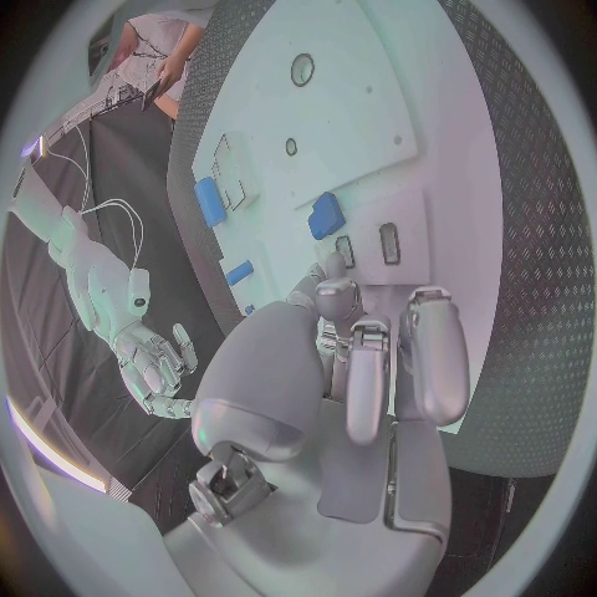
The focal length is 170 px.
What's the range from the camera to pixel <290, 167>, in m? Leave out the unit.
0.13
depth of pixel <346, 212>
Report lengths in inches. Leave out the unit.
5
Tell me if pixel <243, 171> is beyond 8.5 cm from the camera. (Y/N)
Y
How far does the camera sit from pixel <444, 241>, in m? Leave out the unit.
0.08
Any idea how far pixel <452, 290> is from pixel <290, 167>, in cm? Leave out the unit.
15
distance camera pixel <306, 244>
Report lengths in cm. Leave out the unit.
16
